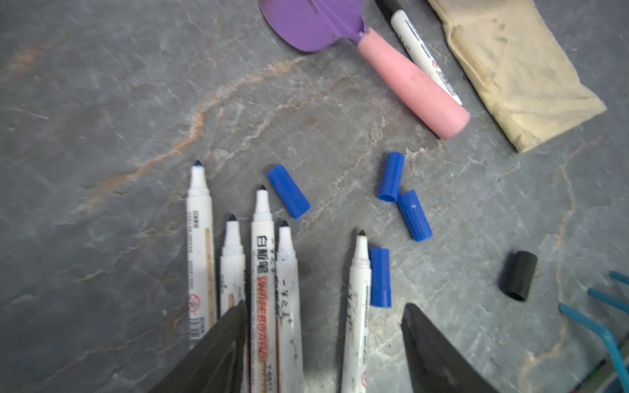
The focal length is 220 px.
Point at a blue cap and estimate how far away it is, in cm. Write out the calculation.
Pixel: (298, 205)
Endpoints: (272, 169), (303, 214)
Size in pixels = √((303 - 272)² + (214 - 169)²) = 55 px
Actual size ≈ 3.4 cm
Depth = focal length · actual size / size in pixels = 220 · 3.4 / 55 = 13.6 cm
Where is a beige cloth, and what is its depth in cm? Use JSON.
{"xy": [521, 71], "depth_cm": 22.1}
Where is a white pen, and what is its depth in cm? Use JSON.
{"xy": [289, 315], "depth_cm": 12.6}
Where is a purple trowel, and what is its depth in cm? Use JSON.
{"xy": [311, 23], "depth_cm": 16.9}
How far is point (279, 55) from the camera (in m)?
0.180
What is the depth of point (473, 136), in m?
0.198
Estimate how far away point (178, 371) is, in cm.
6.2
